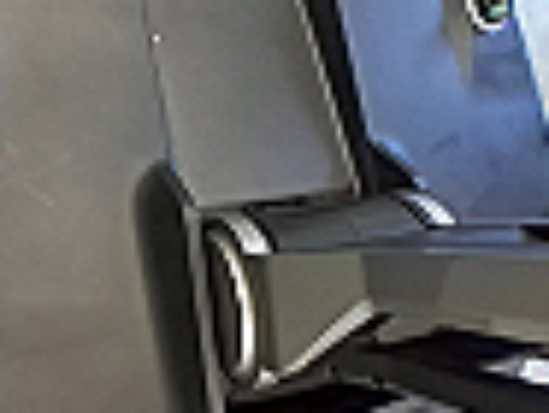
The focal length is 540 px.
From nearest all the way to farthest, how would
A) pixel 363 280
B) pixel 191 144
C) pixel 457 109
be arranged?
pixel 363 280 < pixel 191 144 < pixel 457 109

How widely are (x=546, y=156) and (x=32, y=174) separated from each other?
523 millimetres

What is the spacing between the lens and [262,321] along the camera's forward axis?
0.339 m

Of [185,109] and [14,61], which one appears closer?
[14,61]

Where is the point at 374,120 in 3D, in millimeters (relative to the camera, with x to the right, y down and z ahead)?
(93, -81, 527)

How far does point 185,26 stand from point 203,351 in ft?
1.006

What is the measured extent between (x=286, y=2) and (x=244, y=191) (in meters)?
0.217

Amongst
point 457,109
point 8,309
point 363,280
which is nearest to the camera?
point 363,280

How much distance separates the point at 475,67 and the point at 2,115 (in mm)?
466

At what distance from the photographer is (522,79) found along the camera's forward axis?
2.037 feet

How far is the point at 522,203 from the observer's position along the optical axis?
0.589 m

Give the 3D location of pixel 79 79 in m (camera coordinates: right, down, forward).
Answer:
(-0.153, -0.100, 0.409)

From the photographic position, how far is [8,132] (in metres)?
0.379

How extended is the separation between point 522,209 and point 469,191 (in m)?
0.069

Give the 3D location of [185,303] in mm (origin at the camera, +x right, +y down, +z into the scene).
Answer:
(-64, 71, 380)

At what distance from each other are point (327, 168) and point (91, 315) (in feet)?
0.864

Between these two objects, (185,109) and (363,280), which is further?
(185,109)

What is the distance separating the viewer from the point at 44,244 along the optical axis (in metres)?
0.373

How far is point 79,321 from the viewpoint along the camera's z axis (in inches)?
14.58

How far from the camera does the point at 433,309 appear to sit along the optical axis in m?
0.243

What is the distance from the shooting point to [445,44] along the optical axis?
1.912ft

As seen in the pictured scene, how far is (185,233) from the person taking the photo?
37.7cm

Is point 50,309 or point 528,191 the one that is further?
point 528,191
